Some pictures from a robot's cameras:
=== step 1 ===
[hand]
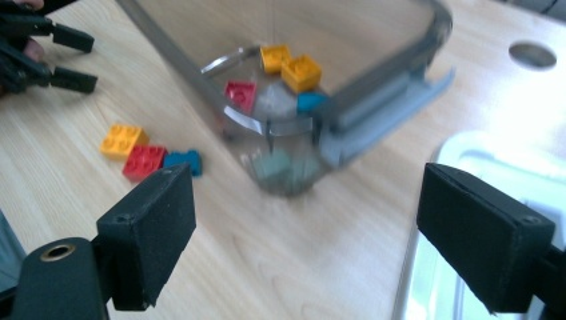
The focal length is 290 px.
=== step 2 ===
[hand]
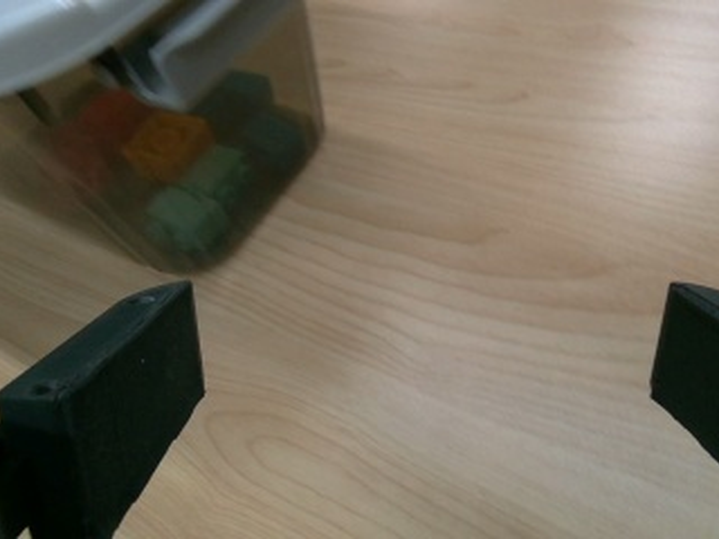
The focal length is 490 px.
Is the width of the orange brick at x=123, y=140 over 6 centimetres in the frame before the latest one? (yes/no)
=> No.
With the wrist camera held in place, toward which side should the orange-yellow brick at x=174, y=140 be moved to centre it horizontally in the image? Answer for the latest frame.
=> Right.
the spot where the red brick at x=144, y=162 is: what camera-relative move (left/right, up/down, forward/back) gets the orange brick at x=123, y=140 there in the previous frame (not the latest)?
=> Right: 2.6 centimetres / down: 2.0 centimetres / back: 1.2 centimetres.
